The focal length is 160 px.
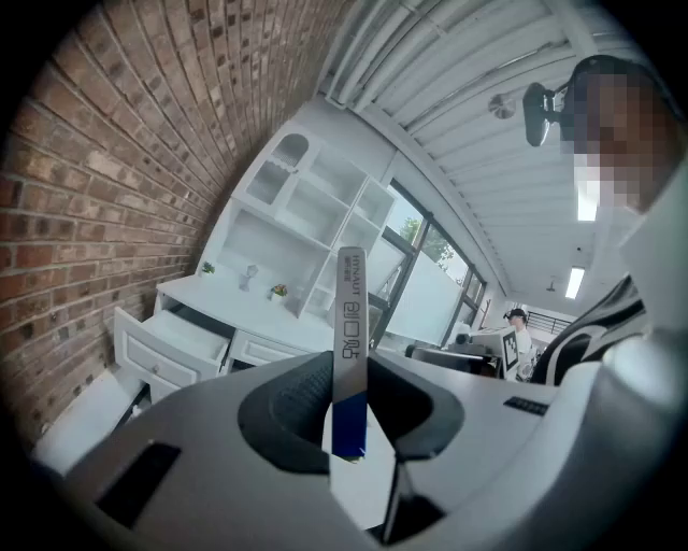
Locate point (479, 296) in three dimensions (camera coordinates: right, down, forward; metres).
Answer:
(3.189, 0.531, 3.238)

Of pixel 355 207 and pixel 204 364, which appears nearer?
pixel 204 364

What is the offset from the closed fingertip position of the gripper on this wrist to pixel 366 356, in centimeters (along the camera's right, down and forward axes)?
(0.4, 0.0, -1.2)

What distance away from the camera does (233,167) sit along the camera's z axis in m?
0.804

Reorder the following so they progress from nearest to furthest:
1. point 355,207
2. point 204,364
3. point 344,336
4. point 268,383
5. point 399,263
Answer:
point 268,383
point 344,336
point 204,364
point 355,207
point 399,263

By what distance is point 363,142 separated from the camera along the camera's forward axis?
55.47 inches

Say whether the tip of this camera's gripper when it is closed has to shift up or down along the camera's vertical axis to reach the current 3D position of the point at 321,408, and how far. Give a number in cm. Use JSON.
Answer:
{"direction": "down", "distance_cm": 3.3}

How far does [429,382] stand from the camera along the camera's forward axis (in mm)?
63

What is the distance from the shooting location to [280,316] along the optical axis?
2.988 ft

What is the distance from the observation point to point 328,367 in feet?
0.310

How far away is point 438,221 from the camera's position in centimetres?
233.8

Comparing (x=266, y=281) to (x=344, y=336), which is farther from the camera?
(x=266, y=281)

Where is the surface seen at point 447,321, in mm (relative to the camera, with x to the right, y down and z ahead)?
(1944, 904, 2774)

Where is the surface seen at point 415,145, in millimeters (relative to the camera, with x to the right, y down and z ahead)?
(795, -1489, 1508)

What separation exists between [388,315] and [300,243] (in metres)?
1.454

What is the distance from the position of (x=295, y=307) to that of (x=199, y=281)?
0.658 m

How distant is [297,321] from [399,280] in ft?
5.121

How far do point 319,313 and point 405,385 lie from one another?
133.3cm

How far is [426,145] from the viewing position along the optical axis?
1509 millimetres

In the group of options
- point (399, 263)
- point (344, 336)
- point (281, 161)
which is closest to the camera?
point (344, 336)

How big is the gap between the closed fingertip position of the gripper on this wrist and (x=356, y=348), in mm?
12

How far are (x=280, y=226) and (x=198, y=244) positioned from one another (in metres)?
0.585

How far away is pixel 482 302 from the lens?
10.511ft

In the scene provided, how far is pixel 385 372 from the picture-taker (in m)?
0.082

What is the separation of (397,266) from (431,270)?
677 mm

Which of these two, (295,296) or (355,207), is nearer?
(355,207)

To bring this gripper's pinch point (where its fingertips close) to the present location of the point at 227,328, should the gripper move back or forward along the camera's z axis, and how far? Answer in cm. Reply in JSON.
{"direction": "forward", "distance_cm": 50.2}
